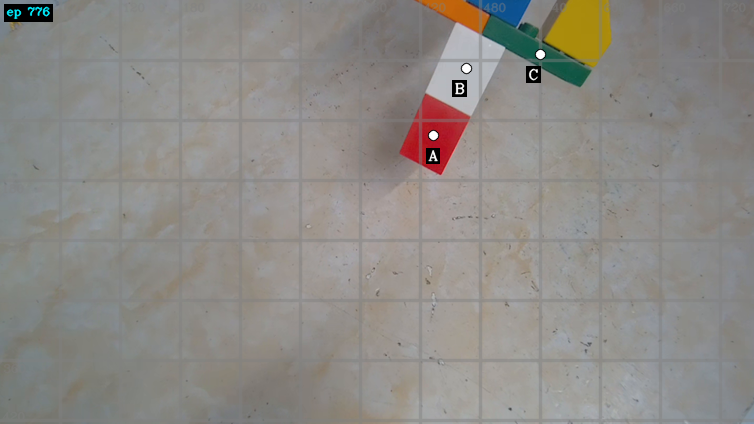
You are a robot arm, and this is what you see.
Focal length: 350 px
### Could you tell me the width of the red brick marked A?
about 1.3 inches

